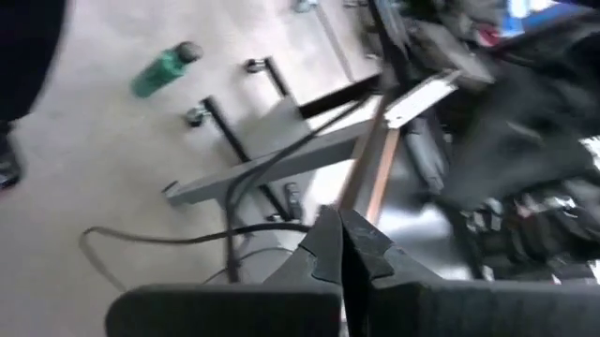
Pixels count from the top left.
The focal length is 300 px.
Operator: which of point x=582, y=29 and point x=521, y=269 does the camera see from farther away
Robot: Point x=521, y=269 is more distant.
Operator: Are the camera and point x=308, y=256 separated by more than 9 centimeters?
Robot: Nope.
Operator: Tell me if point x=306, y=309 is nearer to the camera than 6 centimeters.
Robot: Yep.
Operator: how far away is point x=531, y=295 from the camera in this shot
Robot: Approximately 3.5 centimeters.
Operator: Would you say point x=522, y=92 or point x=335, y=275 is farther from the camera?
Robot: I'd go with point x=522, y=92.
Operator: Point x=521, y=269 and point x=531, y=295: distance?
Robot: About 71.6 centimeters apart.
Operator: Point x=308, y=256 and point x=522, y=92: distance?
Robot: Best guess: 17.2 centimeters.
